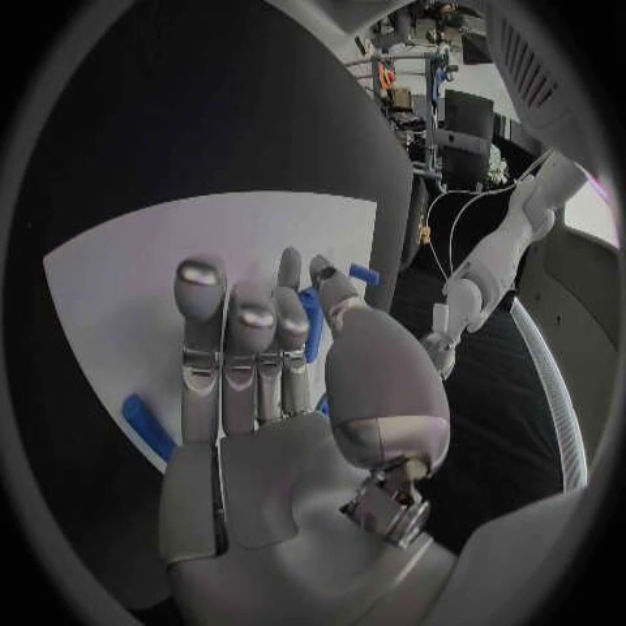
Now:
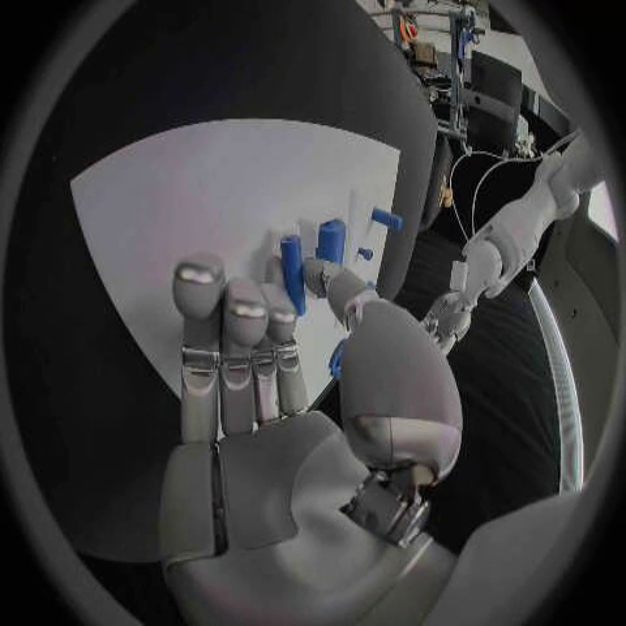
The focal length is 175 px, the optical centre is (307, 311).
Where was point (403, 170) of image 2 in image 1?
[381, 220]
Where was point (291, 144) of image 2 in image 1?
[268, 213]
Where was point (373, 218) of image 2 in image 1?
[351, 274]
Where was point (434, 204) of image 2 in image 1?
[413, 243]
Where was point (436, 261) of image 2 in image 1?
[417, 298]
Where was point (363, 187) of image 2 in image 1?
[340, 245]
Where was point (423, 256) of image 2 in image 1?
[404, 294]
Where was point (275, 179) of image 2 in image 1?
[253, 250]
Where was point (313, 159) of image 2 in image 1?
[290, 226]
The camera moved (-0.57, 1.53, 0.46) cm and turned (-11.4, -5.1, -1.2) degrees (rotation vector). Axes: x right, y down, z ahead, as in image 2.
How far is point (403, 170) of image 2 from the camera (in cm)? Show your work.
Match in image 1: (381, 220)
Lens distortion: too large to triangulate
Depth by eye ≈ 26.8 cm
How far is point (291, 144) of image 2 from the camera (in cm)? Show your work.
Match in image 1: (268, 213)
Lens distortion: too large to triangulate
Depth by eye ≈ 10.4 cm
